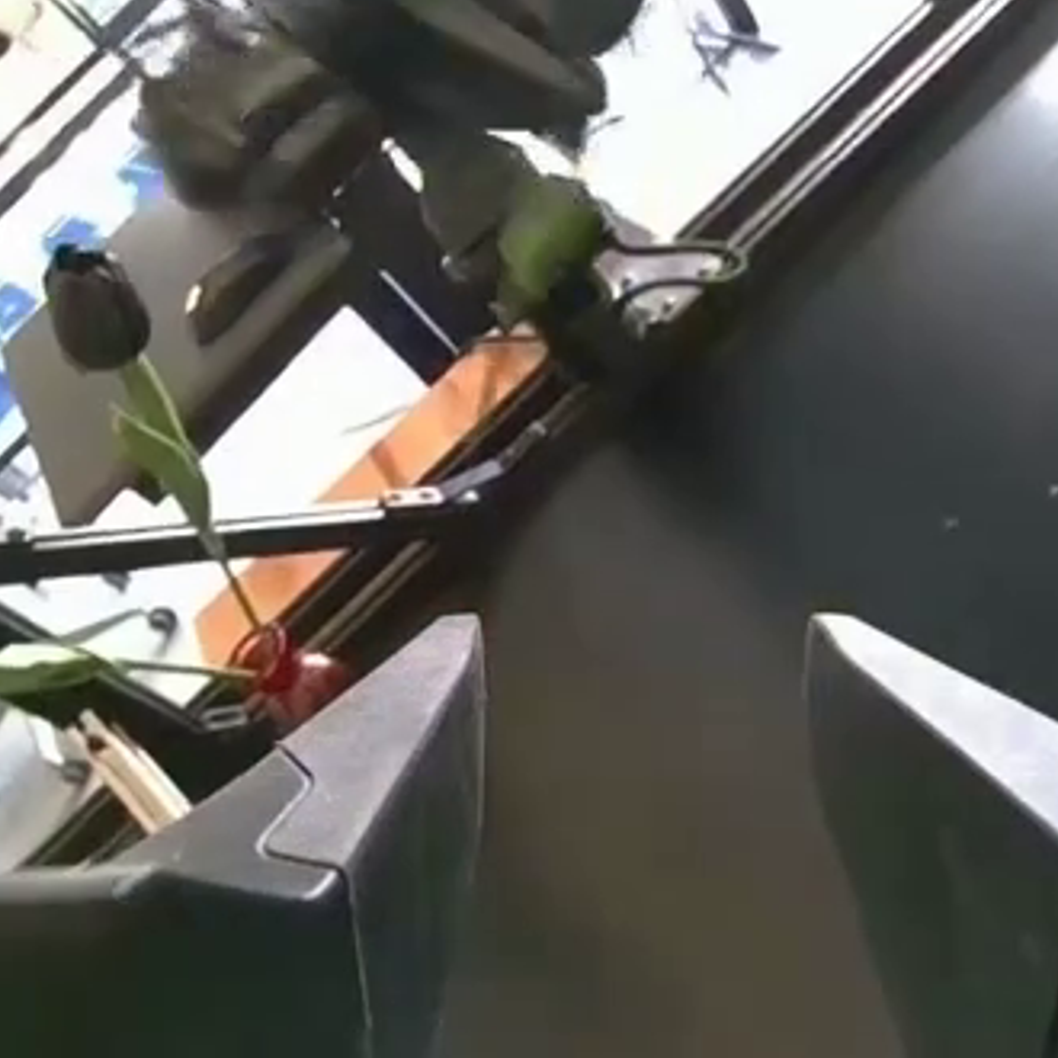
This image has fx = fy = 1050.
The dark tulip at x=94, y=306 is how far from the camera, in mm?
376
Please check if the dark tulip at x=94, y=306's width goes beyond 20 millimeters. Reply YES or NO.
YES
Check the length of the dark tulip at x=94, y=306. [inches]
1.8
